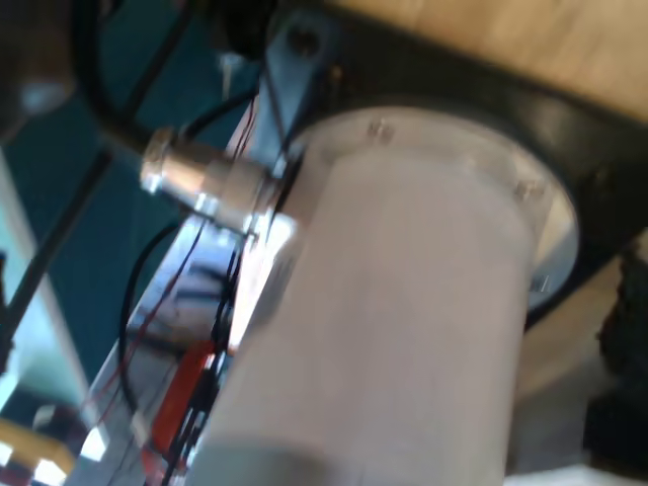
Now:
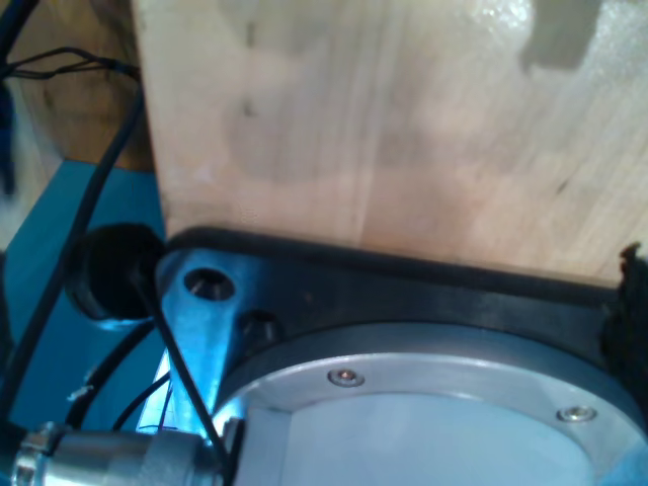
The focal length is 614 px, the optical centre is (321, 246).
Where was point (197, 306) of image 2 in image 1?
[290, 57]
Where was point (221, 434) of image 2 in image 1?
[285, 165]
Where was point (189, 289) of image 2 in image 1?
[288, 42]
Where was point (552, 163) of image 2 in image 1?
out of view
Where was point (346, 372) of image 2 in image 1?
[381, 126]
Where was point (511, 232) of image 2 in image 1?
[517, 35]
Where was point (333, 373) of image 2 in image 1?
[372, 125]
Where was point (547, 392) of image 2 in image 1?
[515, 163]
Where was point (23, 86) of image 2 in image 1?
out of view
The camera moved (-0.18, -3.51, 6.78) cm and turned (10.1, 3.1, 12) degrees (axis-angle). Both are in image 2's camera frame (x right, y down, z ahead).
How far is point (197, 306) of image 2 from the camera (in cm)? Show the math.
Same point in image 1: (290, 57)
Lens distortion: small
Without the rotation = (290, 57) rotated by (-10.1, -3.1, -12) degrees = (232, 183)
Shift in y = 183 - 306 = -123 px
Pixels from centre = 183 - 246 = -63 px
Depth = (focal length · move down - pixels from centre · move ahead) / shift = (614 · (-3.51) - (-63) · 6.78) / (-123) = (-2155.14 - (-427.14)) / (-123) = -1728 / (-123) = 14.0 cm
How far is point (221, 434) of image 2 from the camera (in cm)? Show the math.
Same point in image 1: (285, 165)
Lens distortion: small
Without the rotation = (285, 165) rotated by (-10.1, -3.1, -12) degrees = (247, 286)
Shift in y = 286 - 434 = -148 px
Pixels from centre = 286 - 246 = 40 px
Depth = (focal length · move down - pixels from centre · move ahead) / shift = (614 · (-3.51) - 40 · 6.78) / (-148) = (-2155.14 - 271.2) / (-148) = -2426.34 / (-148) = 16.4 cm
